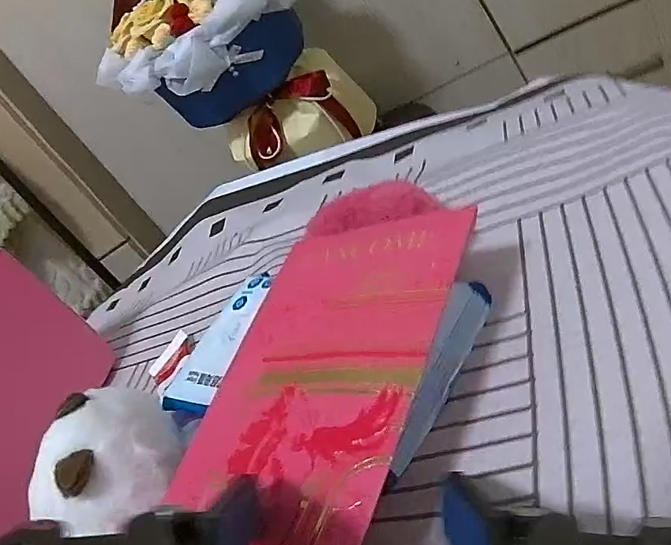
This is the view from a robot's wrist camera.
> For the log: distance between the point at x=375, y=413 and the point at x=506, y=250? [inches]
4.2
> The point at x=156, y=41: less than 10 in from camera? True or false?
False
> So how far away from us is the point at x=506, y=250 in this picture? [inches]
9.2
